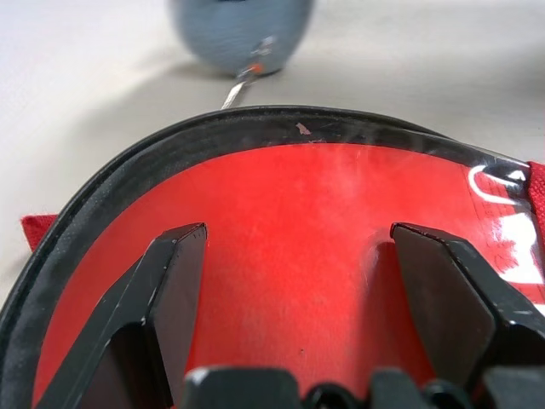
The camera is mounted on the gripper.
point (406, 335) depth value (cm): 9.5
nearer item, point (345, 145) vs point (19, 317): point (19, 317)
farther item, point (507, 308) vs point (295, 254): point (295, 254)
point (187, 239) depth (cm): 9.0
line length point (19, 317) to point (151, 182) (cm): 5.7
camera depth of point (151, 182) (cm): 12.4
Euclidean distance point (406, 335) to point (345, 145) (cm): 7.5
